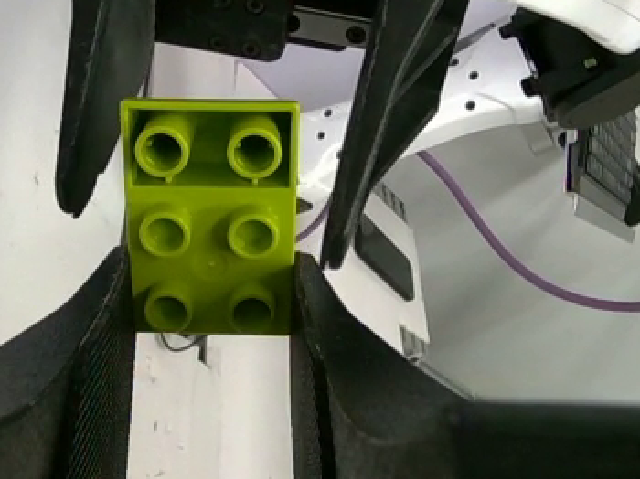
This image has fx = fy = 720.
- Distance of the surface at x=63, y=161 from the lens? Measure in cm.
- about 15.4 centimetres
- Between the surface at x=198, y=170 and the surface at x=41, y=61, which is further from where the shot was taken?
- the surface at x=41, y=61
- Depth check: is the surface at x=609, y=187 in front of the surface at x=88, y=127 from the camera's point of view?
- no
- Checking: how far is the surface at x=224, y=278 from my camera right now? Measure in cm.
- about 12.7 centimetres
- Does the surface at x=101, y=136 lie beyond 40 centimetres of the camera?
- no
